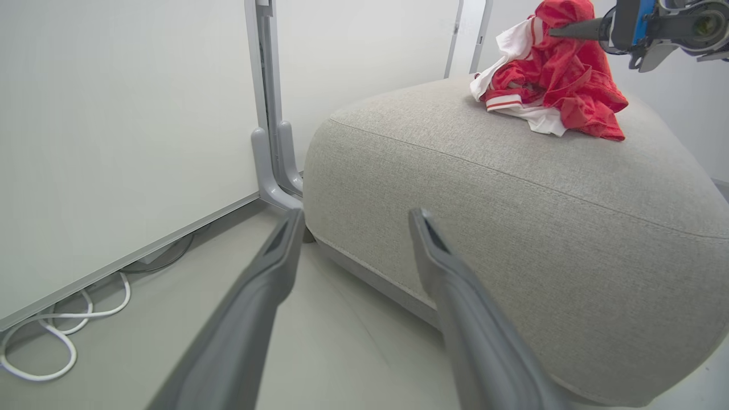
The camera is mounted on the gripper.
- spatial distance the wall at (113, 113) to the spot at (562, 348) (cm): 68
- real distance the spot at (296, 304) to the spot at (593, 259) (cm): 46
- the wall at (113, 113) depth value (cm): 41
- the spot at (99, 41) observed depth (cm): 37
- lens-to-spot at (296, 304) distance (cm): 53
